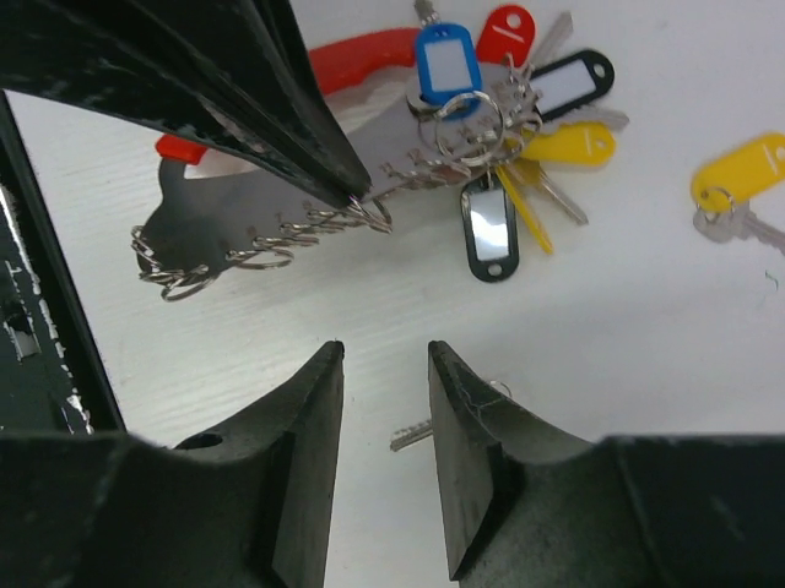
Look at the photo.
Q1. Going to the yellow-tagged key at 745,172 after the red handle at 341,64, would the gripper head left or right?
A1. right

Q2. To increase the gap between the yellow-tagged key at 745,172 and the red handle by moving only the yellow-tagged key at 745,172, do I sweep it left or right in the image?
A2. right

